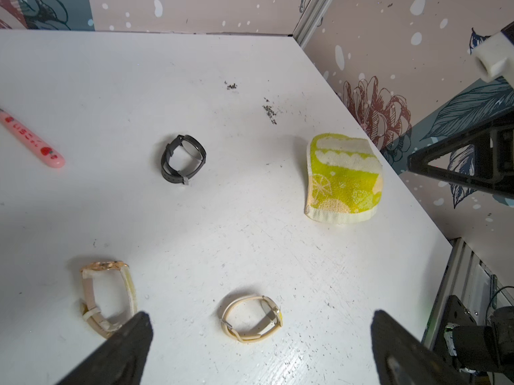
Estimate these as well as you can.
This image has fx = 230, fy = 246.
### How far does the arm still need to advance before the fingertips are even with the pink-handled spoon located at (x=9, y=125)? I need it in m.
0.190 m

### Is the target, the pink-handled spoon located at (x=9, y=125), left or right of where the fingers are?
left

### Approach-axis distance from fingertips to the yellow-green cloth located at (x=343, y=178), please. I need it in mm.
286 mm

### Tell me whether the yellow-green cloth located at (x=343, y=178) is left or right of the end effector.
right

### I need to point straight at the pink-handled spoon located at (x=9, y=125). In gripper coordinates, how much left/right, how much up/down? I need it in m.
left: 0.275 m / up: 0.038 m

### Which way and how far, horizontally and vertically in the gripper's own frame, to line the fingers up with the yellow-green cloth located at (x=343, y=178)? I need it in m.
right: 0.141 m / down: 0.062 m

